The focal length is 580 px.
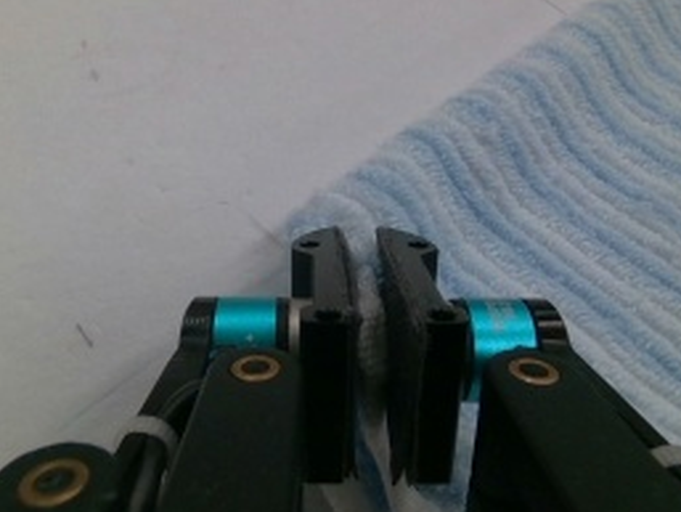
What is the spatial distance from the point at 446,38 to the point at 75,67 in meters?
0.109

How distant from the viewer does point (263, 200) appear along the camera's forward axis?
0.129 m

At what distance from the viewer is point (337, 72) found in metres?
0.159

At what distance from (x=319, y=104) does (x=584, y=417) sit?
108 mm

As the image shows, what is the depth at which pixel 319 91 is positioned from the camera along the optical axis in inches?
6.02

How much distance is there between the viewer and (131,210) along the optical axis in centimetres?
11.9

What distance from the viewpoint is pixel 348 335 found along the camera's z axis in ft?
0.253

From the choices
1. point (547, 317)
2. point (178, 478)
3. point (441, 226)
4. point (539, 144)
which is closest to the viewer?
point (178, 478)

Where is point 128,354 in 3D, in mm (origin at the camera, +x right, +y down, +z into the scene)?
(-39, 18, 102)

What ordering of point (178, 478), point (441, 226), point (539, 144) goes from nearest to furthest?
point (178, 478)
point (441, 226)
point (539, 144)

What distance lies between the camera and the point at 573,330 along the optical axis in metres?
0.106

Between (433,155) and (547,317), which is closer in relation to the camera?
(547,317)

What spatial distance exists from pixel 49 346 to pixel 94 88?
6.8cm

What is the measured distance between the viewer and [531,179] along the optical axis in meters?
0.138

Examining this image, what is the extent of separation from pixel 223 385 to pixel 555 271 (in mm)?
76

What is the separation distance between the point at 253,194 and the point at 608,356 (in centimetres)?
7.8

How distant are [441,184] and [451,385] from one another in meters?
0.055

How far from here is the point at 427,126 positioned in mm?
131

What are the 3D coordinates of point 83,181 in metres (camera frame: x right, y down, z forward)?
(-0.056, -0.016, 0.120)

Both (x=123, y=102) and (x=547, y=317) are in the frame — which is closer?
(x=547, y=317)

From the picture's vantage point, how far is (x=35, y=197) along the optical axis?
0.378 feet

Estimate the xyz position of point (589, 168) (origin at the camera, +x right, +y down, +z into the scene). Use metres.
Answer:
(0.063, -0.022, 0.149)

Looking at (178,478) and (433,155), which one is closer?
(178,478)
